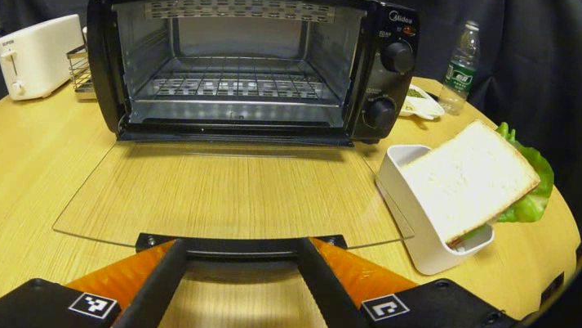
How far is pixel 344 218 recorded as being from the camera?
23.0 centimetres

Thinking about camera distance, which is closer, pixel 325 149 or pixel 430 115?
pixel 325 149

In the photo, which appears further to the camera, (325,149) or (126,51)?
(325,149)

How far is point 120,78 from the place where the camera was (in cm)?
20.5

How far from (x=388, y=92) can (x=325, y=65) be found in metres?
0.107

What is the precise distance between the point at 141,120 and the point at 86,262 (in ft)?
0.589

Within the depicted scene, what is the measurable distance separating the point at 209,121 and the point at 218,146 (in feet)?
0.117

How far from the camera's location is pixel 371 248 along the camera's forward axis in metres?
0.207

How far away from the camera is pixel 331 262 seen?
124mm

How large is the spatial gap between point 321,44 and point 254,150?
192mm

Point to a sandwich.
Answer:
(473,182)

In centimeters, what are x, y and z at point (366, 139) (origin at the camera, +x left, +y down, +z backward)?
(-9.4, -3.2, -31.1)

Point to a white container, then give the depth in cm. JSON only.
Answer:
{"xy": [424, 218], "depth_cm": 18.3}

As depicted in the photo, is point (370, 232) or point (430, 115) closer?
point (370, 232)

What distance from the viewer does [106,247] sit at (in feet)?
0.520

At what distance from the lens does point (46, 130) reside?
9.68 inches

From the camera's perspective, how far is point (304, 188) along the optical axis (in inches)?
10.02

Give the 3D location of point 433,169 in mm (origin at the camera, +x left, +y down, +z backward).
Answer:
(-147, 11, -241)

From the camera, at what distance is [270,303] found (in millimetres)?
157

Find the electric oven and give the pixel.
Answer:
[252, 63]
